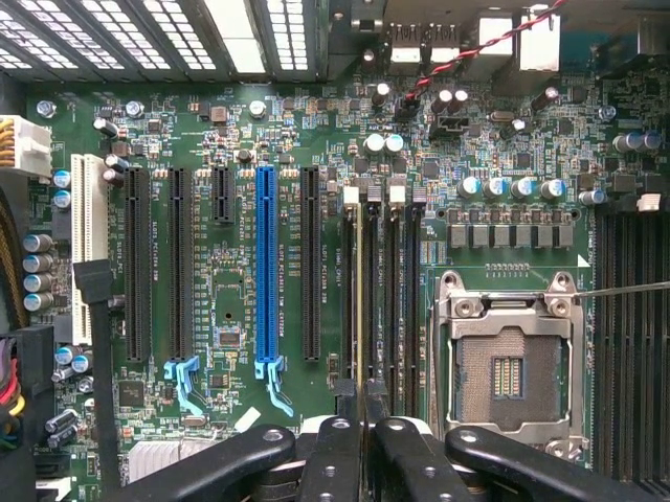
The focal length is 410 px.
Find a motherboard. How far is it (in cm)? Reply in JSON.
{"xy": [300, 237], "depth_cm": 19.8}
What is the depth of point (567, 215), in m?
0.201
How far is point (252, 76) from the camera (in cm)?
19.3
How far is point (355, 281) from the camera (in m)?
0.195
